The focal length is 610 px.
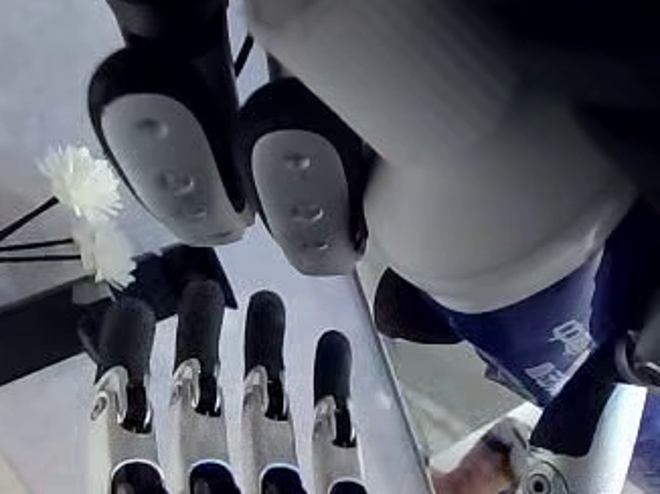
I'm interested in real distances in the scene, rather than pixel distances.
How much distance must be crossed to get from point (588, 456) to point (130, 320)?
0.147m

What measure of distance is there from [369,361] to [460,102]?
0.478 m

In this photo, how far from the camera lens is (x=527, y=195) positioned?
7.0 cm

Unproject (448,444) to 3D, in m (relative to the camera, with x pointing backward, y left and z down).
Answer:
(-0.557, -0.110, 0.187)

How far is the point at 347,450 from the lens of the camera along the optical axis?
0.620 feet

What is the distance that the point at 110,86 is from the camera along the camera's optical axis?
0.092 metres

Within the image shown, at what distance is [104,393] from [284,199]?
111mm

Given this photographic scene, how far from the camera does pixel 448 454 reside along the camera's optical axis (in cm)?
55.8

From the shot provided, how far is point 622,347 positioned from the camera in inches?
3.69

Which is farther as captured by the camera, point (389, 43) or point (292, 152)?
point (292, 152)

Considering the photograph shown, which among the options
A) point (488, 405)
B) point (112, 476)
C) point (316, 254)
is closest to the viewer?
point (316, 254)

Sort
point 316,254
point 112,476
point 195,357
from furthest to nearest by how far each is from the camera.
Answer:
point 195,357
point 112,476
point 316,254

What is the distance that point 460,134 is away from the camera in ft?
0.225

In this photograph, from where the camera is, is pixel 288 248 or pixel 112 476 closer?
pixel 288 248

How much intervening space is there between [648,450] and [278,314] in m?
0.130

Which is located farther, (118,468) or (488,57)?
(118,468)

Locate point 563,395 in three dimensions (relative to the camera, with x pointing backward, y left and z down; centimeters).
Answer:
(-11.0, -4.4, 2.9)

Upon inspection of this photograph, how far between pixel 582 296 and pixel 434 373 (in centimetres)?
46.8

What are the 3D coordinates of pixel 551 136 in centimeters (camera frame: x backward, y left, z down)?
(-6.5, -2.4, -1.2)

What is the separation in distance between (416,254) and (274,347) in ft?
0.448

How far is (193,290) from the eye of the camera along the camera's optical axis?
22.8 centimetres

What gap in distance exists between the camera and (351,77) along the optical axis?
67 mm

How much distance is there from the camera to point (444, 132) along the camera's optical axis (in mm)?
69
